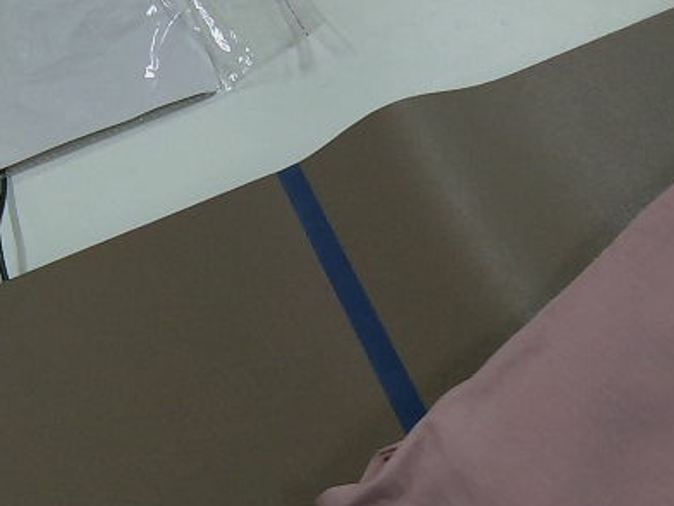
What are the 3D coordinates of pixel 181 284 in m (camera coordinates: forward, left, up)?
(0.313, 0.061, -0.013)

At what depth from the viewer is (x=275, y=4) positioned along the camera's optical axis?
1.821 ft

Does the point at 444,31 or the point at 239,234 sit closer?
the point at 239,234

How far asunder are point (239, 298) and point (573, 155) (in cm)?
14.4

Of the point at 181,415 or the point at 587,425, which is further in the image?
the point at 181,415

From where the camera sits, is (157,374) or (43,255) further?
(43,255)

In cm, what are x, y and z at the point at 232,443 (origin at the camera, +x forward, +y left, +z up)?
(27.4, 3.6, -6.6)

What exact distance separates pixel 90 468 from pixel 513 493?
145mm

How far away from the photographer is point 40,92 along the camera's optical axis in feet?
1.75

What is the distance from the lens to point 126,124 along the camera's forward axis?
509 mm

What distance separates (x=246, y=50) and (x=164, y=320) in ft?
0.91

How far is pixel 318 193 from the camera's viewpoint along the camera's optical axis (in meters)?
0.33

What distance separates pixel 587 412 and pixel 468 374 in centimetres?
4.1

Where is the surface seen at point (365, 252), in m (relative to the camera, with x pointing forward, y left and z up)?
(0.310, -0.011, 0.000)

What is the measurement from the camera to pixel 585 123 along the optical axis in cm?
33.2

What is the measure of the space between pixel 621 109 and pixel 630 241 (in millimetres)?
65

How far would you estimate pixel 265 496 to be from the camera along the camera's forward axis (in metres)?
0.26

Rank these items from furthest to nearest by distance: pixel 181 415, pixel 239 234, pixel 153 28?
pixel 153 28 > pixel 239 234 > pixel 181 415

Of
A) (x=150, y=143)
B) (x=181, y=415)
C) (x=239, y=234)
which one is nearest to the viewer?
(x=181, y=415)

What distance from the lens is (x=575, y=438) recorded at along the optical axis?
0.853 ft

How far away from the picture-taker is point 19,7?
1.895 ft

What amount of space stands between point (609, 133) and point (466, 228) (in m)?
0.07

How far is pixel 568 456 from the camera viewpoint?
0.842 ft
